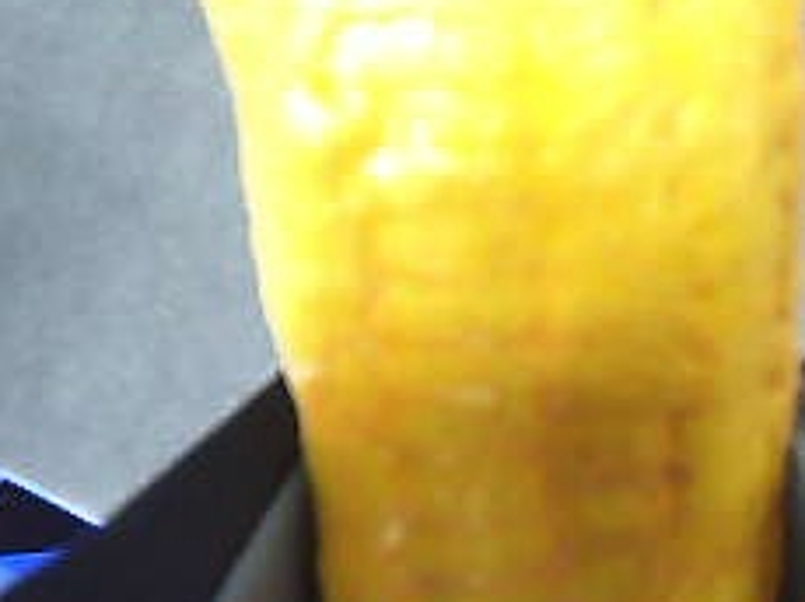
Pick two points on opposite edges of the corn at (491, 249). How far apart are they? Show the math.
Real size ≈ 3.6 cm
Edges: (257, 257), (803, 240)
Size in pixels = √((803 - 257)² + (257 - 240)²) = 546 px
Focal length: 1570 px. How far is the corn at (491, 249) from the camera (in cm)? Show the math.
Distance = focal length × real size / size in pixels = 1570 × 3.6 / 546 = 10.4 cm
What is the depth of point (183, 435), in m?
0.412
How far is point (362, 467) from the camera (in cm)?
10.2
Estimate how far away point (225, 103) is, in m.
0.422
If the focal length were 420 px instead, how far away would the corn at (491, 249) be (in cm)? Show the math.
Distance = focal length × real size / size in pixels = 420 × 3.6 / 546 = 2.8 cm
